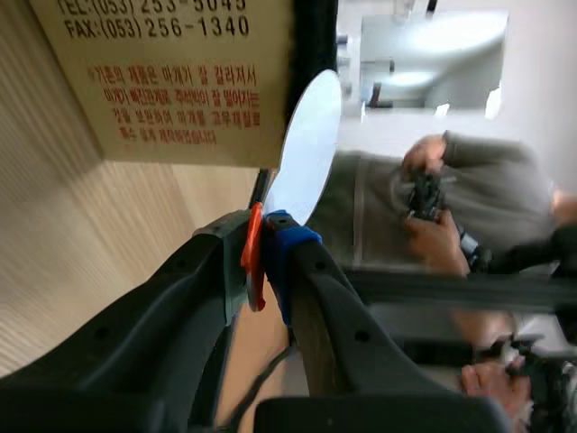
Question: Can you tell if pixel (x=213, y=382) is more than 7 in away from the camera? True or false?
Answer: true

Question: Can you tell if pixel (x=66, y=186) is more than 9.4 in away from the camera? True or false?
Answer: false

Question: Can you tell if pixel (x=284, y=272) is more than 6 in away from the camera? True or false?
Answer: false

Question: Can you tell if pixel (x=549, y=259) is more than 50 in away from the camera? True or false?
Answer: false

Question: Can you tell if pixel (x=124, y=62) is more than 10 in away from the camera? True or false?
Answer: false

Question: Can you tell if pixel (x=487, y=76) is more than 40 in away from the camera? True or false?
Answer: true

